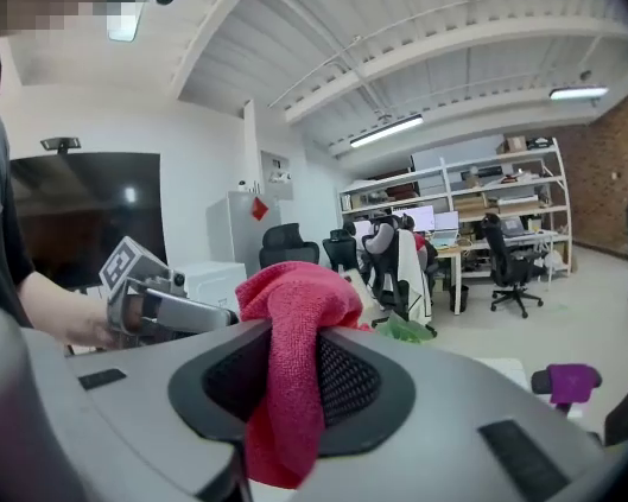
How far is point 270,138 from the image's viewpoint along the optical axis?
1.92 metres

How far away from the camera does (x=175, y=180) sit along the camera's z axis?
126.0cm

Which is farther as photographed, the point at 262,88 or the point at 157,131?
the point at 262,88

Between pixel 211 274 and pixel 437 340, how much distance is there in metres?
1.89

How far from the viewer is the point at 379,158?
3.45 m

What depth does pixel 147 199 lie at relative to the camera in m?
0.71

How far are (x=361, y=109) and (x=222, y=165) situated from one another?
223.9 centimetres

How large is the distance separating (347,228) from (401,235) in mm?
1400

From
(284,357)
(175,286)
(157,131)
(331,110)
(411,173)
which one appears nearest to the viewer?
(284,357)

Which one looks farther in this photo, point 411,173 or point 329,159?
point 329,159

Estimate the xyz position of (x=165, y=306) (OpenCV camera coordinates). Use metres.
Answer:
(-0.139, 0.057, 0.136)

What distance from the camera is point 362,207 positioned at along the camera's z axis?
10.824ft

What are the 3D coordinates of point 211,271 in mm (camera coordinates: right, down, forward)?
(-465, 100, 746)

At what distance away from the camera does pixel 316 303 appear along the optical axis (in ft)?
0.32

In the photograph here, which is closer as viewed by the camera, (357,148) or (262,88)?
(262,88)

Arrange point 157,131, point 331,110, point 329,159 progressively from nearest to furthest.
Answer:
1. point 157,131
2. point 331,110
3. point 329,159

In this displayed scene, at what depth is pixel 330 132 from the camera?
2850 millimetres

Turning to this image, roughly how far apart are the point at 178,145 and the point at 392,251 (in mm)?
2176

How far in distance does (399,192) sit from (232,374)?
515.2 centimetres

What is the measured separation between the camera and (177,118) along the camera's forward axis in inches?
46.48

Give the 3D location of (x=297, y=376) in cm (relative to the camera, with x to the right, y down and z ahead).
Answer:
(-0.8, 6.6, 8.5)

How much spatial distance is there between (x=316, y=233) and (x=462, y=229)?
235.6 centimetres

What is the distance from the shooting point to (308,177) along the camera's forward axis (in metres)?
2.55
